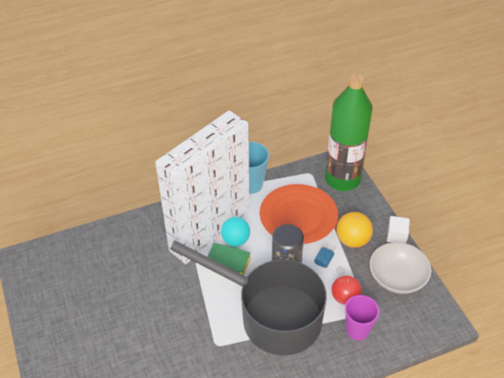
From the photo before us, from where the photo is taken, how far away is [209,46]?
3587 mm

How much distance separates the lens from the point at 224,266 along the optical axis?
1.45 meters

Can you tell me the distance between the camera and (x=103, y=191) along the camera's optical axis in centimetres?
295.3

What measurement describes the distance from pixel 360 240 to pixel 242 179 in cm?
29.0

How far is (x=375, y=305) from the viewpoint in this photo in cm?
142.3

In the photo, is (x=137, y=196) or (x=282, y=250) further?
(x=137, y=196)

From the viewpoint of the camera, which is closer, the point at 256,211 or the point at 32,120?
the point at 256,211

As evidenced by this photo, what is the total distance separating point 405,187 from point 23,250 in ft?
5.84

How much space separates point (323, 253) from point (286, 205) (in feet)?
0.56

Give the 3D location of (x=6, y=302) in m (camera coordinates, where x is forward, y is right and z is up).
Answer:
(1.520, -0.520, -0.239)

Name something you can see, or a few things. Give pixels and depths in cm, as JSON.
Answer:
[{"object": "bowl", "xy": [400, 268], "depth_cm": 156.7}, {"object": "plate", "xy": [299, 211], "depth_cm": 167.4}]

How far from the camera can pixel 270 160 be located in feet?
10.06

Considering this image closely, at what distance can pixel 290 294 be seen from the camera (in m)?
1.52

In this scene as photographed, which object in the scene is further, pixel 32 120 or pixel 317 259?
pixel 32 120

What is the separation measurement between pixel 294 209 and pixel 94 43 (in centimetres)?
226.7

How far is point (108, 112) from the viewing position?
3.27 meters

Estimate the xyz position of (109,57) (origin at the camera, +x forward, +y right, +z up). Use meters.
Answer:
(3.533, -0.704, 0.646)

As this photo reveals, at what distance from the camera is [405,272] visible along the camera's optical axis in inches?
61.38
